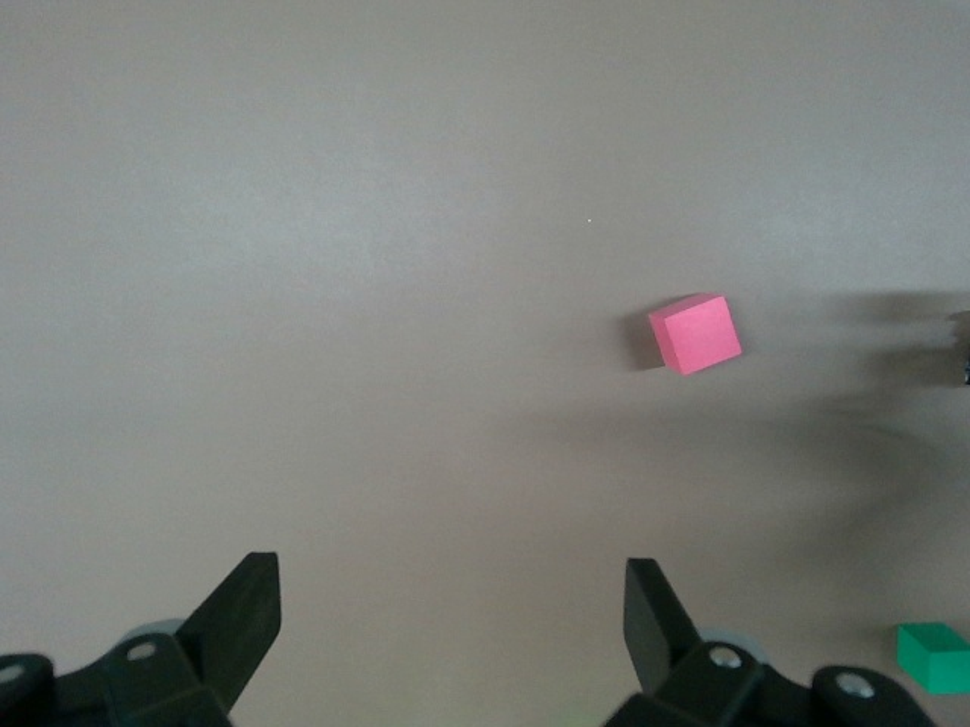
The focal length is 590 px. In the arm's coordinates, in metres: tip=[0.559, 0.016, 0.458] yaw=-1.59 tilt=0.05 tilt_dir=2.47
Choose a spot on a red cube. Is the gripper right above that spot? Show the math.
Red cube: at (696, 333)
Where the gripper would land: (492, 374)
Offset right in the picture ≈ 0.194 m
Offset up in the picture ≈ 0.044 m
Picture right, in the arm's axes = (cos(yaw), sin(yaw)) = (cos(-1.59), sin(-1.59)) = (-0.019, -1.000)
Picture up, in the arm's axes = (-sin(yaw), cos(yaw)) = (1.000, -0.019)
Move = offset right · picture right + offset up · picture up = 0.194 · (-0.019, -1.000) + 0.044 · (1.000, -0.019) = (0.040, -0.195) m
New position = tip + move = (0.559, 0.016) + (0.040, -0.195) = (0.599, -0.179) m
Length of the move = √(0.040² + (-0.195)²) = 0.199 m
Lined up (within 0.02 m)? 0.199 ≥ 0.02, so no
